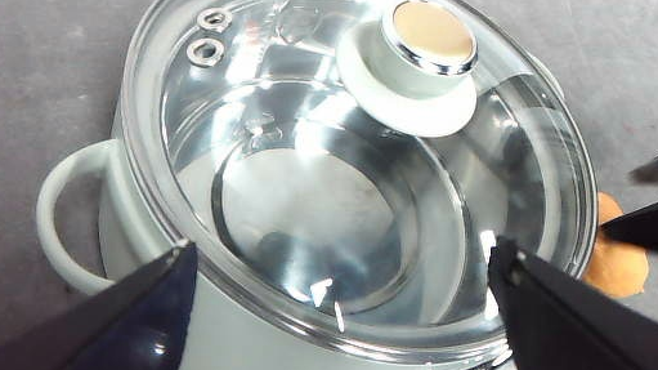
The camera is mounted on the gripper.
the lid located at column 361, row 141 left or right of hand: Right.
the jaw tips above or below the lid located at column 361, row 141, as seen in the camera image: Below.
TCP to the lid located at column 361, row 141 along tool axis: 27.1 centimeters.
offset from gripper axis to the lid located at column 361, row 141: 1.2 centimeters to the right and 7.3 centimeters down.
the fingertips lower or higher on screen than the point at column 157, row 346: Higher.
